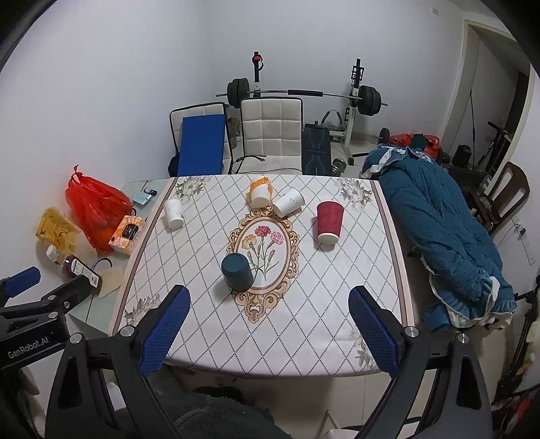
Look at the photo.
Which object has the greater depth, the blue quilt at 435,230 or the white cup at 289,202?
The blue quilt
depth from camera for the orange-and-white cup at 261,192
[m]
Approximately 0.661 m
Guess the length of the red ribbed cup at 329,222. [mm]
Approximately 132 mm
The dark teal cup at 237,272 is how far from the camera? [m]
Approximately 0.456 m
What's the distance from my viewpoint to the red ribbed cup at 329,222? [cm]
Approximately 57.3 cm
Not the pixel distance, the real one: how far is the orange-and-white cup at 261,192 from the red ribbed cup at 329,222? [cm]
Approximately 23.6 cm
